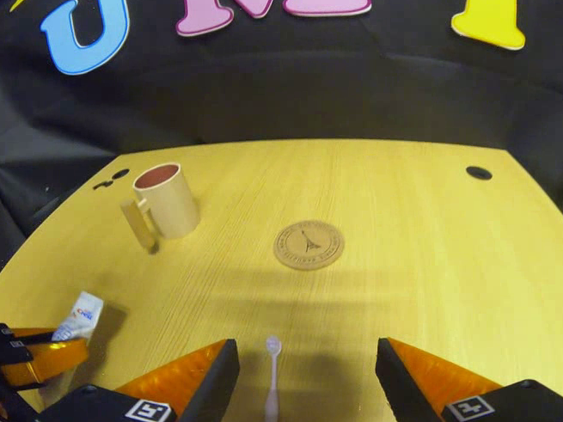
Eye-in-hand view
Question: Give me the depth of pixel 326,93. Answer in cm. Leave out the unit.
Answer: 49.2

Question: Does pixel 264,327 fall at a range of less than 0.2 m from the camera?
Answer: No

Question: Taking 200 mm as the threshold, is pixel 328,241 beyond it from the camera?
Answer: Yes

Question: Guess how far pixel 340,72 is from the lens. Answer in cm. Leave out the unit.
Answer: 45.1

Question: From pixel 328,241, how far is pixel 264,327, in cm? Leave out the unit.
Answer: 14.2

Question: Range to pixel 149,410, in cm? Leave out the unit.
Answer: 6.2

